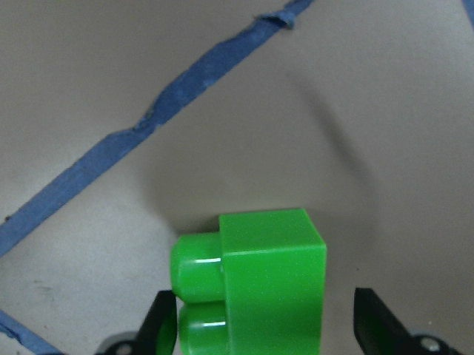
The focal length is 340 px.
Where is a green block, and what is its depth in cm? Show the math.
Position in the image: (247, 280)
Opposite edges: (172, 282), (324, 282)
Apparent size = 324 - 172 = 152 px
Actual size ≈ 5.7 cm
Distance = focal length * actual size / apparent size = 340 * 5.7 / 152 = 12.8 cm
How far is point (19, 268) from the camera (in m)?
0.149
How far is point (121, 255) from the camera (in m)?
0.151
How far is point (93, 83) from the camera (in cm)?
12.4
